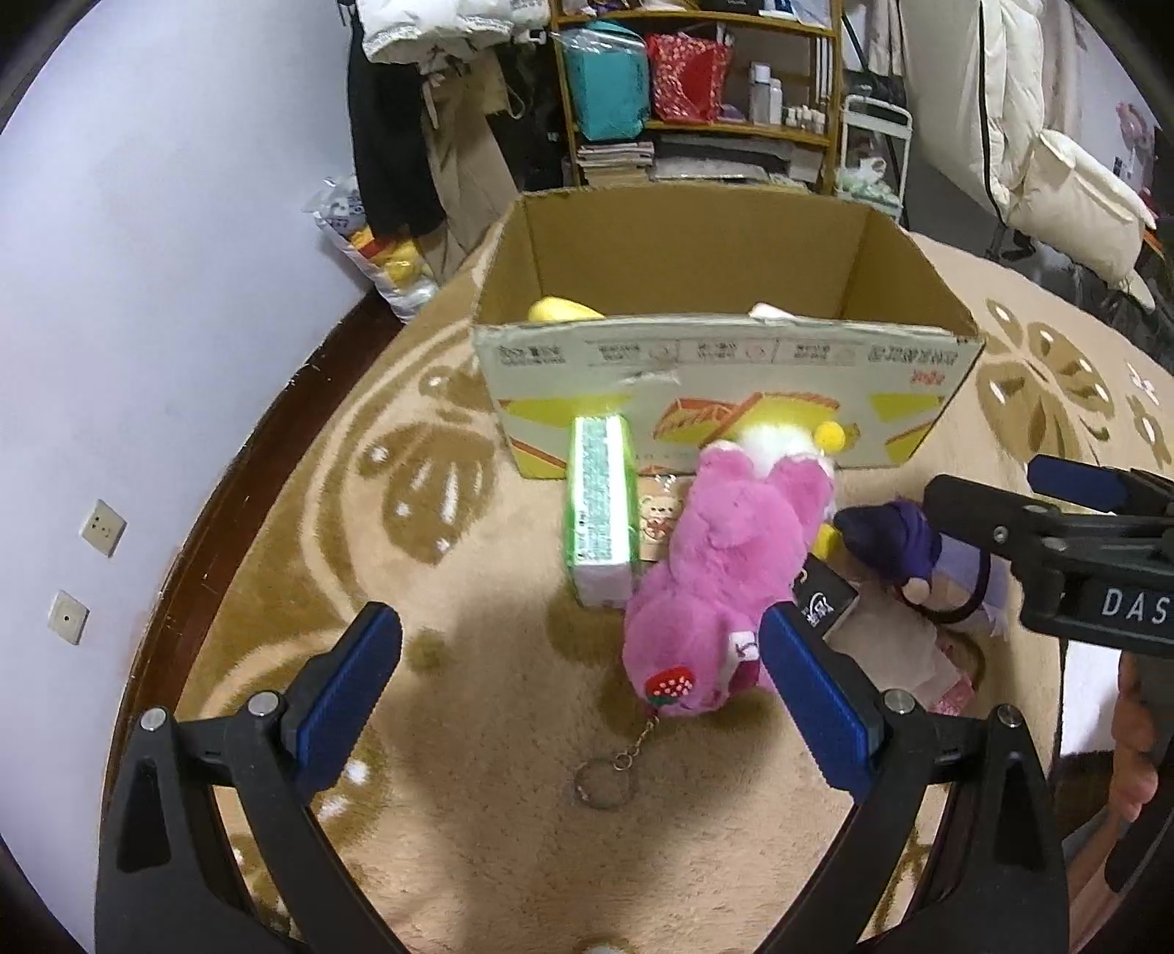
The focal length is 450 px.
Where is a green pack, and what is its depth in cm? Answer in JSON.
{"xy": [599, 507], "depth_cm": 18.0}
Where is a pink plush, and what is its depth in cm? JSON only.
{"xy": [720, 573], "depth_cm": 15.4}
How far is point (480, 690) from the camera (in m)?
0.19
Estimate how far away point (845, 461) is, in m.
0.23
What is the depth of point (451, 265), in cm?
107.2
